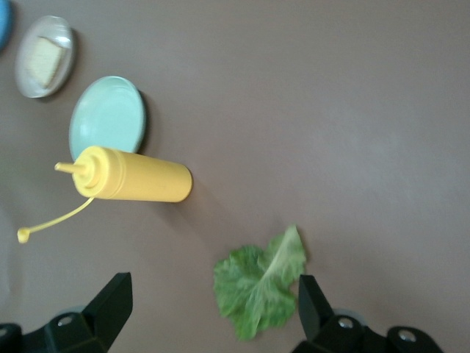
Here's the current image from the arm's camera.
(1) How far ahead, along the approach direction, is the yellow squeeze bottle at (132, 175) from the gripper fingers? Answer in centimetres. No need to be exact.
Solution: 19
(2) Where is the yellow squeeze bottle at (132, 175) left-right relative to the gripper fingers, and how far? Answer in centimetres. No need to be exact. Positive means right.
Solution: -12
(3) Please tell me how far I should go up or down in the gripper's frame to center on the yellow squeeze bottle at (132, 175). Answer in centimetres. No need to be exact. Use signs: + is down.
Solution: -4
